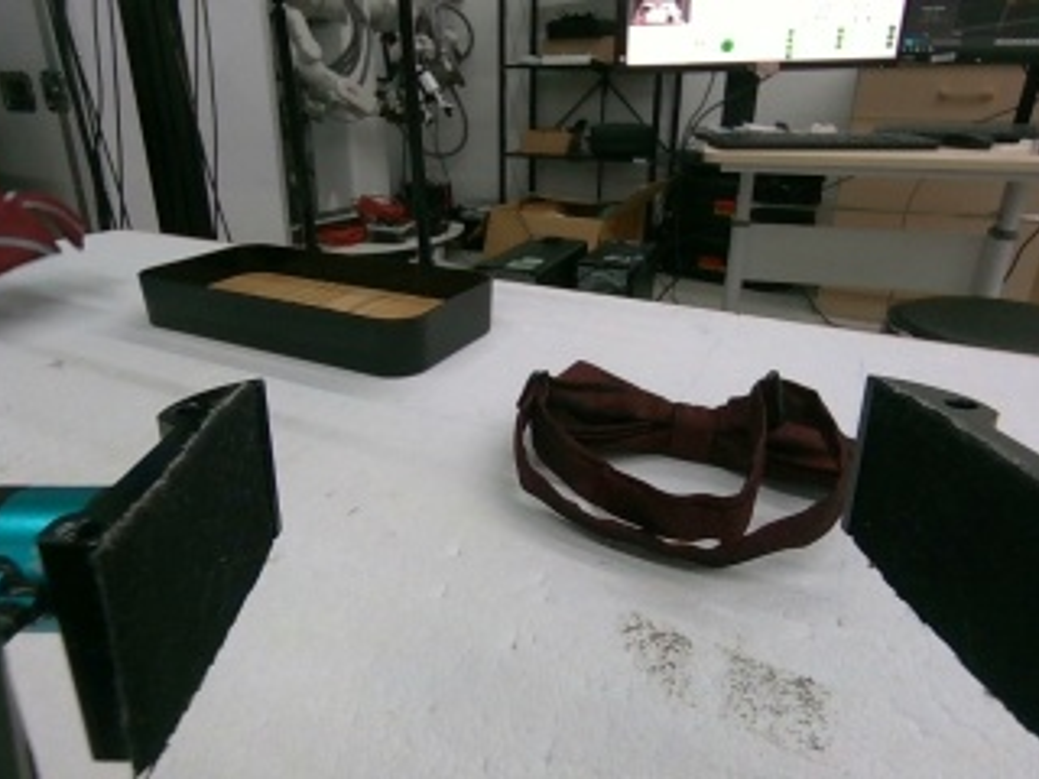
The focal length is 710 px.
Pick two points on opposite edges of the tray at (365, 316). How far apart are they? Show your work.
Physical size: about 20.0 cm
Opposite edges: (142, 287), (484, 330)
Size in pixels = sqrt((484 - 142)^2 + (330 - 287)^2) = 345 px
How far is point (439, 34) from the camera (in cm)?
304.9
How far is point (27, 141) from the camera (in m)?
2.041
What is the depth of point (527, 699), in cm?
16.6
